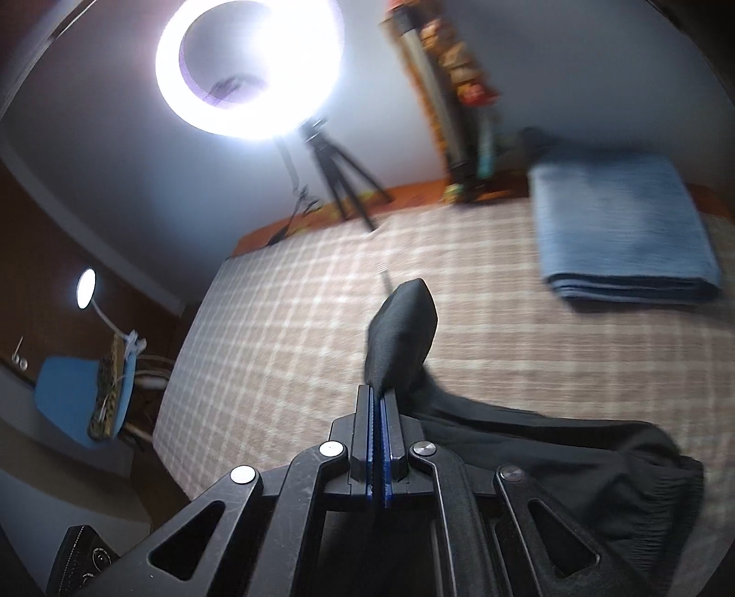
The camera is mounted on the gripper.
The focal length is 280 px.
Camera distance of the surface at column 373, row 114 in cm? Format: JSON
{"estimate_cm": 35.0}

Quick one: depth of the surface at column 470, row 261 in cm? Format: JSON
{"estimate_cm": 33.0}

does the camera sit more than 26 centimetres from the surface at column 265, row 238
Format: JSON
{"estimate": true}

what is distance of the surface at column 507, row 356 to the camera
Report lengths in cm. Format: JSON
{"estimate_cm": 25.4}

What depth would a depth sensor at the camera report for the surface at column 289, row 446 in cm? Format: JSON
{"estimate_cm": 31.4}

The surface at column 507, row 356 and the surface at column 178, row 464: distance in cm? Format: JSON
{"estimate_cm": 59.4}

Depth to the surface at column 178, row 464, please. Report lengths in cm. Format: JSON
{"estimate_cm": 40.7}

